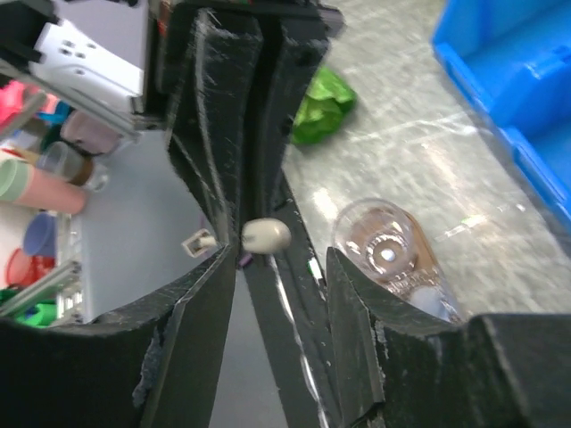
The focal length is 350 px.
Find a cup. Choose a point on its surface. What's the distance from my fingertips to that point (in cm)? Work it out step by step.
Where the fingertips would meet: at (279, 255), depth ≈ 14.9 cm
Cup: at (14, 171), depth ≈ 68.6 cm
Ahead = object depth − fingertip depth = 68.6 − 14.9 = 53.7 cm
Right of the fingertips ≈ -54.4 cm
Down from the fingertips ≈ -9.9 cm
Total distance = √(ahead² + right² + down²) = √(53.7² + (-54.4)² + (-9.9)²) = 77.1 cm
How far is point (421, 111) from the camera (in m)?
0.502
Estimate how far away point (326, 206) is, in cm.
52.8
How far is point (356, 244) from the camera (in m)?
0.452
